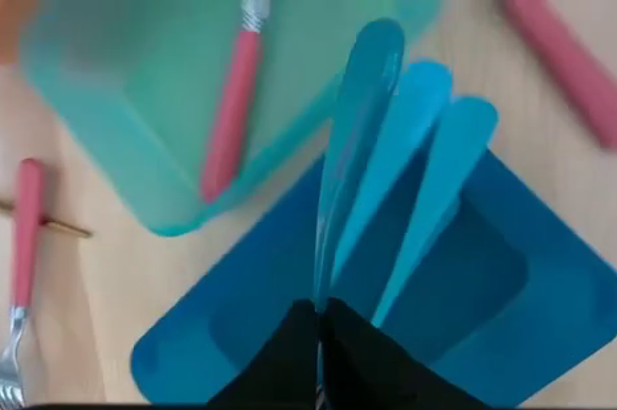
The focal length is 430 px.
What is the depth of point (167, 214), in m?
0.209
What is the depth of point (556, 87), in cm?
21.0
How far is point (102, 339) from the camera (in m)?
0.286
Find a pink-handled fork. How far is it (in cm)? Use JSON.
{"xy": [233, 98], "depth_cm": 23.2}
